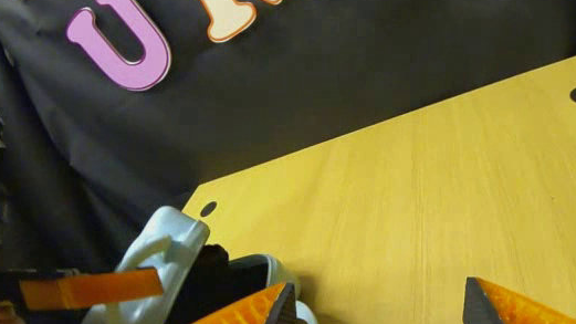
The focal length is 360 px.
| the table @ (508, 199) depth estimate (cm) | 37.9 |
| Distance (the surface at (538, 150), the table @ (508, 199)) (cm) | 10.1 |
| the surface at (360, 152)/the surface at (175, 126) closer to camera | surface at (360, 152) |
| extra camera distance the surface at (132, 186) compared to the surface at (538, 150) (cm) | 69.3 |
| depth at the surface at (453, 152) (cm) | 52.1 |
